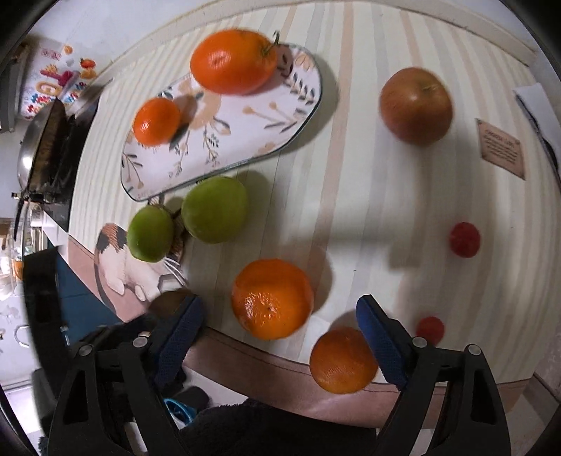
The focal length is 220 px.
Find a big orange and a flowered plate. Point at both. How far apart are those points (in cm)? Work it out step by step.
Big orange: at (271, 292), depth ≈ 14.3 cm
Flowered plate: at (228, 132), depth ≈ 19.9 cm
Difference in the image plane ≈ 15.2 cm
Depth difference = 19.9 - 14.3 = 5.6 cm
Distance = √(difference in the image plane² + depth difference²) = √(15.2² + 5.6²) = 16.2 cm
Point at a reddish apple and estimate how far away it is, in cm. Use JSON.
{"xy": [416, 103], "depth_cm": 10.2}
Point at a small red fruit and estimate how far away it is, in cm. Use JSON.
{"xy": [464, 235], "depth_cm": 12.2}
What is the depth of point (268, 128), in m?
0.18
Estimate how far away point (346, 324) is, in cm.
16.8
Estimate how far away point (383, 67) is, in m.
0.15
